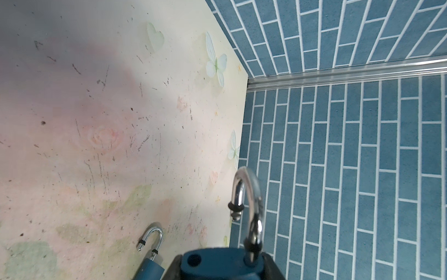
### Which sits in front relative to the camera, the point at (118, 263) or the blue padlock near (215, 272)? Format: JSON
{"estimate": "blue padlock near (215, 272)"}

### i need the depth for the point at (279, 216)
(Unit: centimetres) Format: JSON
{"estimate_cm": 57.6}

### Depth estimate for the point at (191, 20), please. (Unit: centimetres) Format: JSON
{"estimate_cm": 36.3}

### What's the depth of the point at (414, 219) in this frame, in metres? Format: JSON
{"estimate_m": 0.443}

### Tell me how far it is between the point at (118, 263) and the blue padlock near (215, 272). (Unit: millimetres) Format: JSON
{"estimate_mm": 233}

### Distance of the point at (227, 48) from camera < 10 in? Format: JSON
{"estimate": false}

